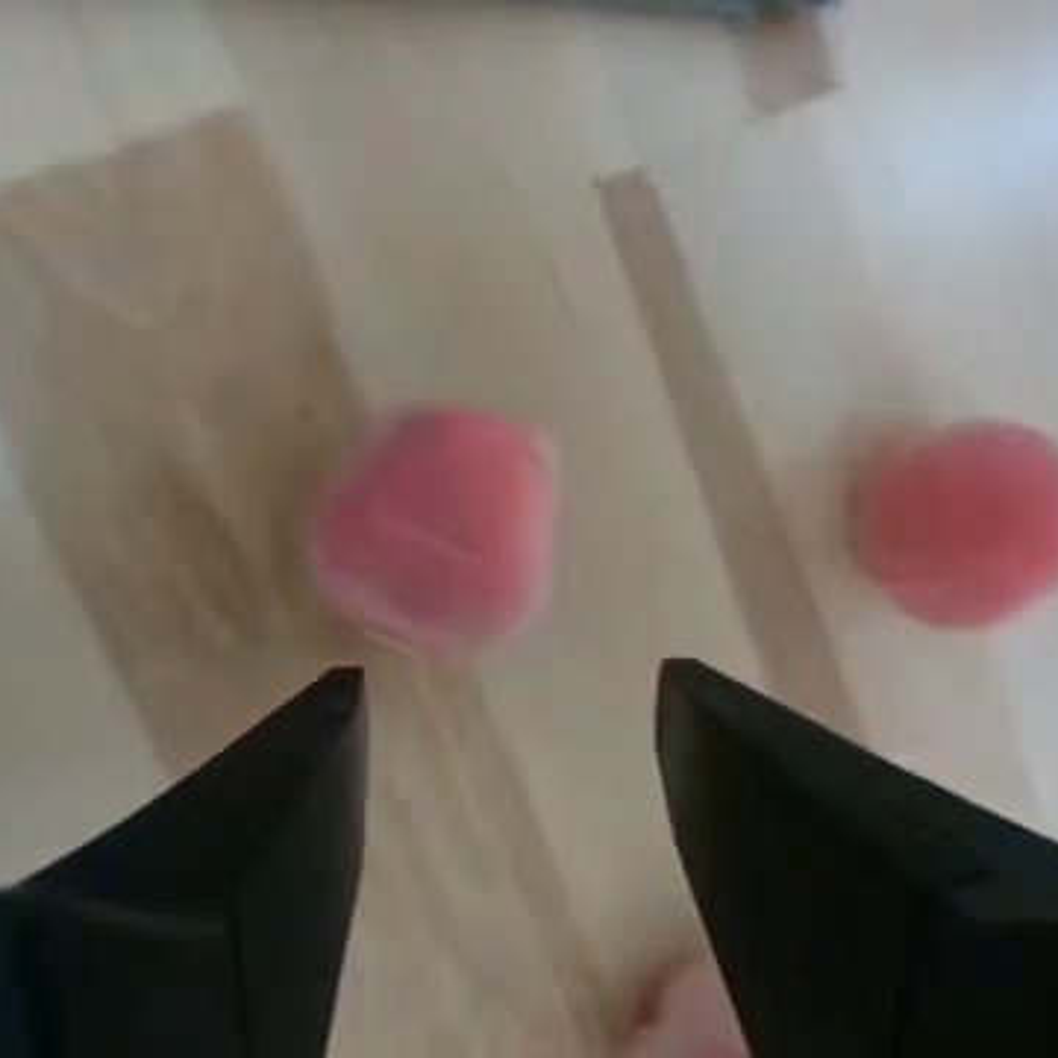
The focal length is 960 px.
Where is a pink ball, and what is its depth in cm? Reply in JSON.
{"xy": [977, 501], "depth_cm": 14.2}
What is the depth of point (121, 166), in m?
0.121
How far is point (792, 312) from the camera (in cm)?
14.7
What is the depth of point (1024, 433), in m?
0.145
